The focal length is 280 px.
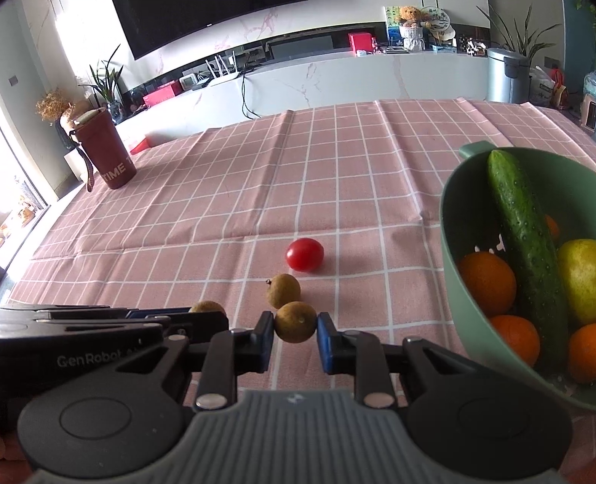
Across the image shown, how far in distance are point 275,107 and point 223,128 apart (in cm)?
120.7

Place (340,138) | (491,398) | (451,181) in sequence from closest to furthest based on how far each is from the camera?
1. (491,398)
2. (451,181)
3. (340,138)

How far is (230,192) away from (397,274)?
23.2cm

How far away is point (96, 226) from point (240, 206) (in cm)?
28.2

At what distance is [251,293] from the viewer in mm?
234

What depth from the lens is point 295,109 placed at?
159.9 centimetres

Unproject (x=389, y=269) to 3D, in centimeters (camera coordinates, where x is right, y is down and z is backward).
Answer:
(7.2, 2.2, -21.7)

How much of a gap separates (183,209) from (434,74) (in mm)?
1664

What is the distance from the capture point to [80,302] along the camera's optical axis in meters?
0.276

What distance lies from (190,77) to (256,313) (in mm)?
2019

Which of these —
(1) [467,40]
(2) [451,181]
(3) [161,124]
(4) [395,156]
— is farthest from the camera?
(3) [161,124]

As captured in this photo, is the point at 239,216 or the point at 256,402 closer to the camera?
the point at 256,402

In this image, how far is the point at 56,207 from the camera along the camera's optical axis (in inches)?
72.34

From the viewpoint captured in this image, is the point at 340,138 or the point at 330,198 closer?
the point at 330,198

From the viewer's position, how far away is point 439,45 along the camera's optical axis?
1.289 meters

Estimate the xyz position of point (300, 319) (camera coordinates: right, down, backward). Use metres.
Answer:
(0.001, 0.036, -0.129)

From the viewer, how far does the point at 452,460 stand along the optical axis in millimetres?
35

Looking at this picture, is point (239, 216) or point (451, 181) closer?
point (451, 181)

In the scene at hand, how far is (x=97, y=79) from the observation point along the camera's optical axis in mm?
1484

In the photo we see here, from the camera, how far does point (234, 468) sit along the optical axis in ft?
0.120

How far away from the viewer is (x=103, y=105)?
1704mm

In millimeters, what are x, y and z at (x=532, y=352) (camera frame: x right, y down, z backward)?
(132, 60, -110)

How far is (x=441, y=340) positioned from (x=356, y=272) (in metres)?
0.087
